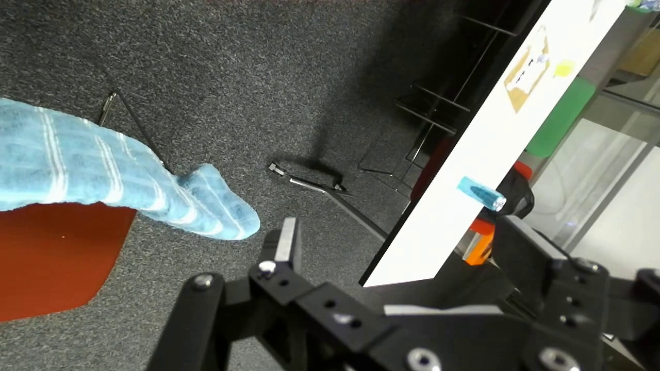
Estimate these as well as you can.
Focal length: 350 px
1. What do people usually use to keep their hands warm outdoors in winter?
Gloves or mittens
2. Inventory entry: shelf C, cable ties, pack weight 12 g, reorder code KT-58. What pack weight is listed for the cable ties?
12 g
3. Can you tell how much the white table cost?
No, I can't tell its price.
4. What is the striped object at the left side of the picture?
It is a piece of cloth, like a towel.
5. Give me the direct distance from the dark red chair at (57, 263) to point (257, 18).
3.1 ft
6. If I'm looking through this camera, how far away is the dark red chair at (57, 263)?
2.5 ft
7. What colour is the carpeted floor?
Dark grey
